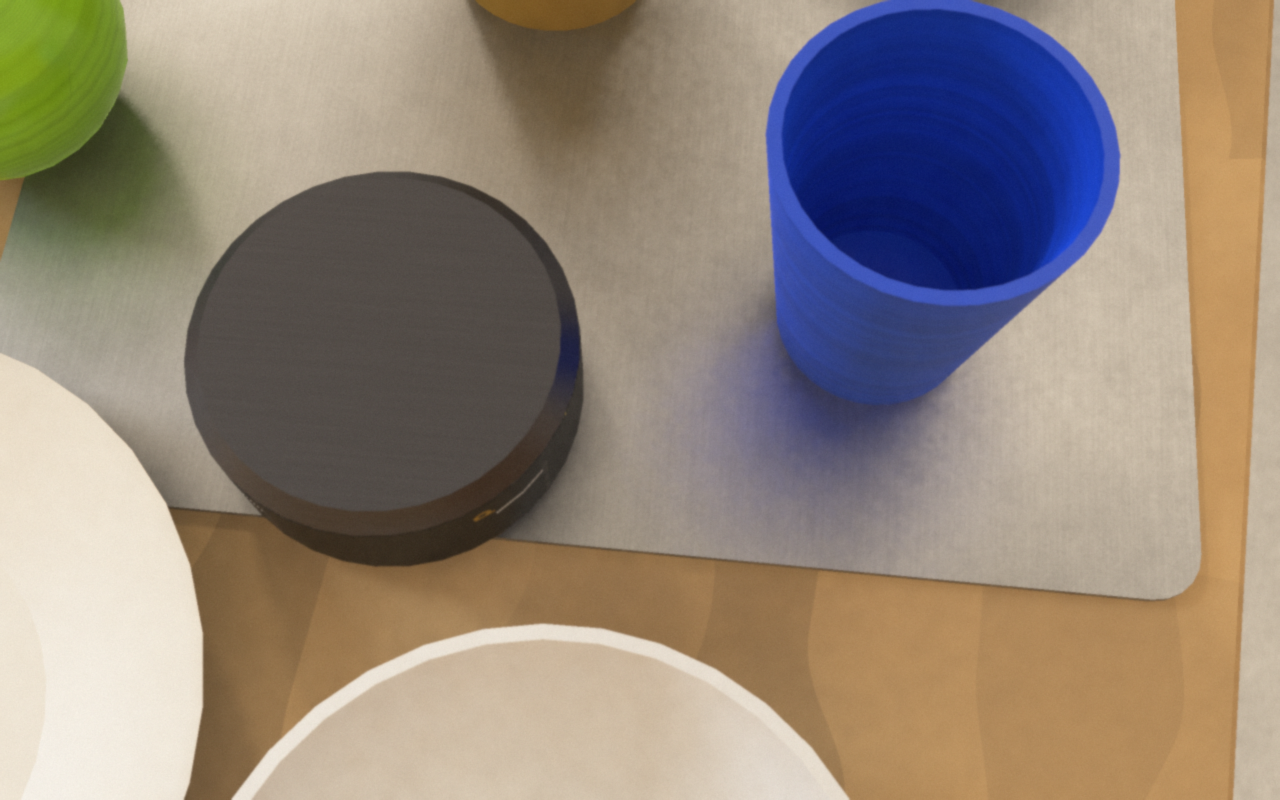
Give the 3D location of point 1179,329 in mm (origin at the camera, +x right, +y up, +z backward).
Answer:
(131, 17, -338)

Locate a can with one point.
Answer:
(388, 367)

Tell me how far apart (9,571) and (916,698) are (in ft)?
0.67

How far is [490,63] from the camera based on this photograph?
362 mm

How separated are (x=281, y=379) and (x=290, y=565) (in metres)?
0.05

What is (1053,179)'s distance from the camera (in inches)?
11.23

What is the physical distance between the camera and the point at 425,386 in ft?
0.96

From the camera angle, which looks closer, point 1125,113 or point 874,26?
point 874,26

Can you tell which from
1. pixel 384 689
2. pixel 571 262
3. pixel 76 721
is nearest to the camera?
pixel 384 689

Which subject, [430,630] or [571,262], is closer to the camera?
[430,630]

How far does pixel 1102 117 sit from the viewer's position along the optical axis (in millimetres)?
267

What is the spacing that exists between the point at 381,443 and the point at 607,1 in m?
0.14

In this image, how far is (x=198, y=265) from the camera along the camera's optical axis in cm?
34.1

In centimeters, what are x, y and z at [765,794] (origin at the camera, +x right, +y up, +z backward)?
(2.5, -7.9, -28.1)

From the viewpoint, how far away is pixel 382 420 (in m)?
0.29

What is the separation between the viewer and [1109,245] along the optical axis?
34.5 cm

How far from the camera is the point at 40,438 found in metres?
0.31

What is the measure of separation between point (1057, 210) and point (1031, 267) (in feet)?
0.04
